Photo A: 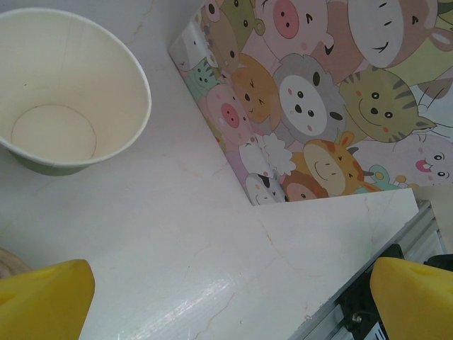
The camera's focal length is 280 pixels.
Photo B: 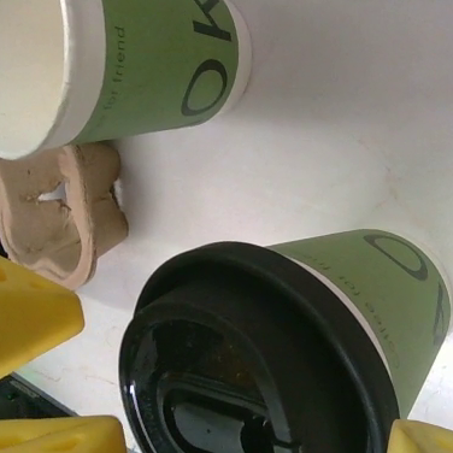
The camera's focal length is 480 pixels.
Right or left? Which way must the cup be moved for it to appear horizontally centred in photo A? right
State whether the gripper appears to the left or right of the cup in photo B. right
